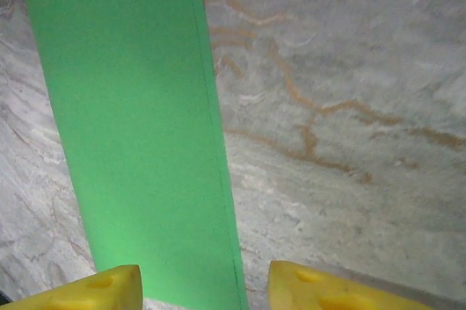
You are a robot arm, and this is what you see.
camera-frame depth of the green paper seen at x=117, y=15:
0.124 m
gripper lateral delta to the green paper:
Left by 0.031 m
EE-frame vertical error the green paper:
Up by 0.063 m
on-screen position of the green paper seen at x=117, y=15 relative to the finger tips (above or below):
Above
